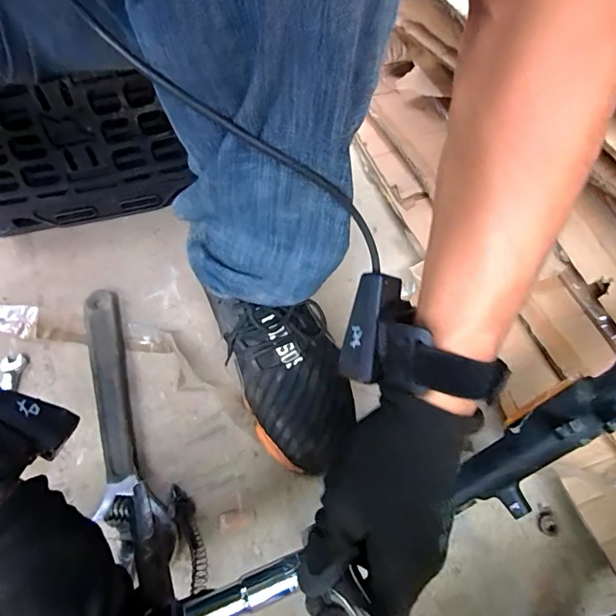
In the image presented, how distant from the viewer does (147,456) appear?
41.8 cm

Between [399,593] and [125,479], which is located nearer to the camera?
[399,593]

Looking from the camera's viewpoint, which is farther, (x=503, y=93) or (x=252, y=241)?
(x=252, y=241)

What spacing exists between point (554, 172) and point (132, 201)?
1.577ft

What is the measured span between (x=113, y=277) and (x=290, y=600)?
378 mm

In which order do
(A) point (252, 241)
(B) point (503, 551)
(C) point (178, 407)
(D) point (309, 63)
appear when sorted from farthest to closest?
1. (C) point (178, 407)
2. (B) point (503, 551)
3. (A) point (252, 241)
4. (D) point (309, 63)

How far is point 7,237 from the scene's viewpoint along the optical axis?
0.541 metres

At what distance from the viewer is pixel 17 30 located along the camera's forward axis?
306 millimetres

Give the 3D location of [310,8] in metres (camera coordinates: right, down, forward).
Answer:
(0.001, -0.100, 0.149)

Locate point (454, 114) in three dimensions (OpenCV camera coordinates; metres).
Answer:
(0.079, -0.104, 0.240)

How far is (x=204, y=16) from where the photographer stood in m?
0.162

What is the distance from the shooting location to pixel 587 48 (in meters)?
0.180

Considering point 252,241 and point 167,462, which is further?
point 167,462

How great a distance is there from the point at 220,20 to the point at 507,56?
0.127m

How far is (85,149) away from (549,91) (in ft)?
1.486

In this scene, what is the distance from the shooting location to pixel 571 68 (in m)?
0.183

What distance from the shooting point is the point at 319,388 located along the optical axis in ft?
1.267

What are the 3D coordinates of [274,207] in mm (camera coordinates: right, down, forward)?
(-20, -61, 269)

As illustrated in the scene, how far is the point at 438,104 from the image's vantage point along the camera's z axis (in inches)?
23.38

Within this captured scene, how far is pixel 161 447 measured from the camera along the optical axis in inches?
16.65

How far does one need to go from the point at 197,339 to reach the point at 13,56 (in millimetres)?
284

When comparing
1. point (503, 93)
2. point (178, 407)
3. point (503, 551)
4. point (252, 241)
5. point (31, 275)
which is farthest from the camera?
point (31, 275)

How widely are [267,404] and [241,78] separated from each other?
0.271 metres
